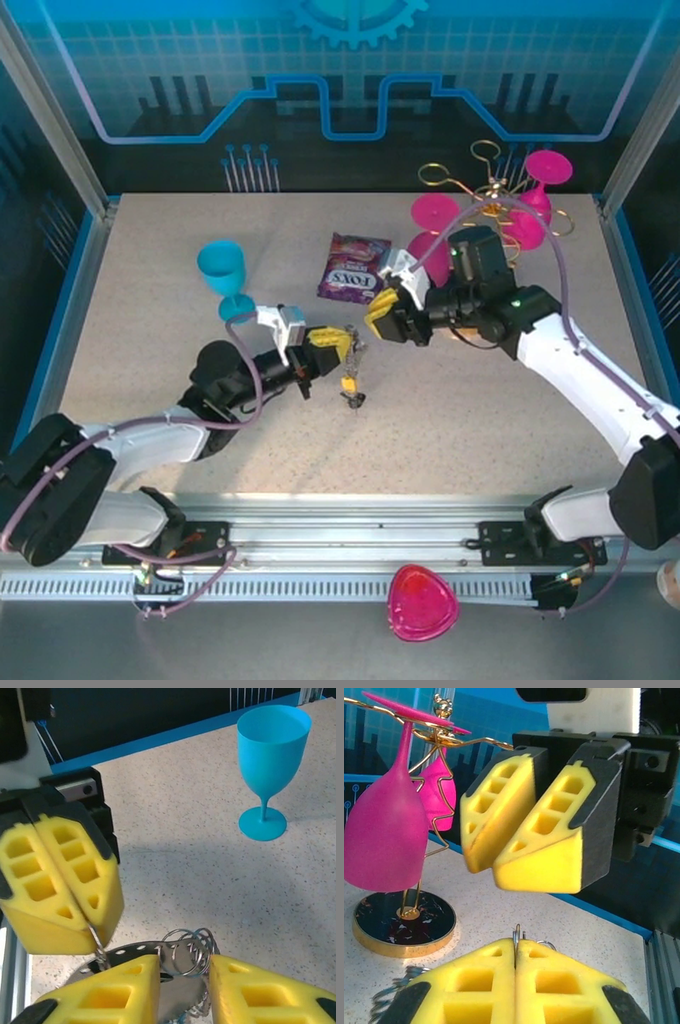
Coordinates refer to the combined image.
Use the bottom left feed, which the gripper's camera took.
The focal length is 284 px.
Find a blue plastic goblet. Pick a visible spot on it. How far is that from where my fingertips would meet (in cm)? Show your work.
Where the fingertips would meet: at (184, 969), depth ≈ 9.3 cm
Blue plastic goblet: at (272, 760), depth ≈ 31.7 cm
Ahead = object depth − fingertip depth = 31.7 − 9.3 = 22.4 cm
Right of the fingertips ≈ 10.2 cm
Down from the fingertips ≈ -15.1 cm
Distance = √(ahead² + right² + down²) = √(22.4² + 10.2² + (-15.1)²) = 28.9 cm
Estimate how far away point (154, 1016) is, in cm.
8.1
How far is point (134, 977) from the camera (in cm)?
7.4
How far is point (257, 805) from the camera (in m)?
0.482
